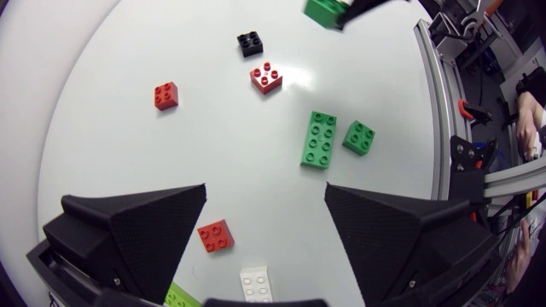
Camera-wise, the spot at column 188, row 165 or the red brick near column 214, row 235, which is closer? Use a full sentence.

Weighing the spot at column 188, row 165 against the red brick near column 214, row 235 for camera distance, the nearer is the red brick near column 214, row 235.

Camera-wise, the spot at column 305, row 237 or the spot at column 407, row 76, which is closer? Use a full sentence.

Weighing the spot at column 305, row 237 against the spot at column 407, row 76 for camera distance, the nearer is the spot at column 305, row 237.

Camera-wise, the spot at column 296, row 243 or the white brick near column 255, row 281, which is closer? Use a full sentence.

Weighing the spot at column 296, row 243 against the white brick near column 255, row 281 for camera distance, the nearer is the white brick near column 255, row 281.

